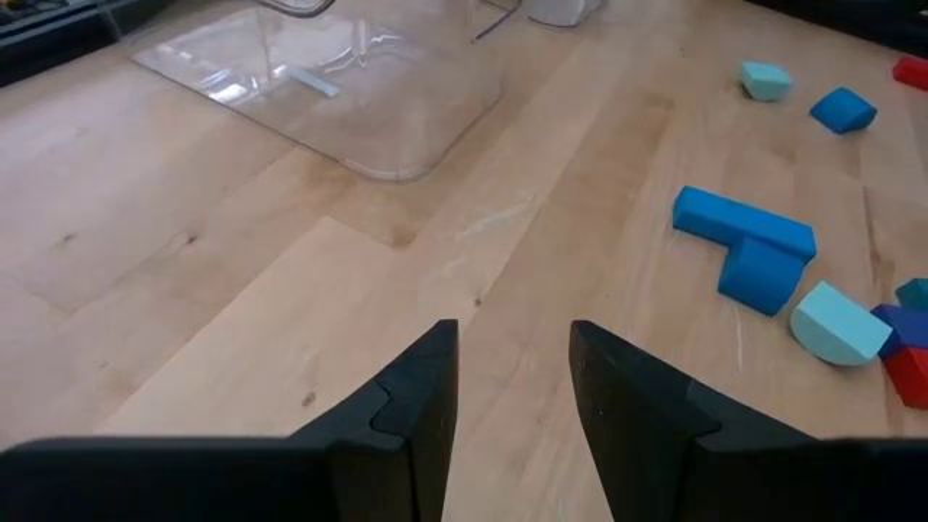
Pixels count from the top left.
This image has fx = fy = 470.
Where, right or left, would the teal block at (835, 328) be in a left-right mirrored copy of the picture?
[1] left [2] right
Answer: [1] left
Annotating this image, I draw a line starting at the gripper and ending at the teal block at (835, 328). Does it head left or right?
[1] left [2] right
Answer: [2] right
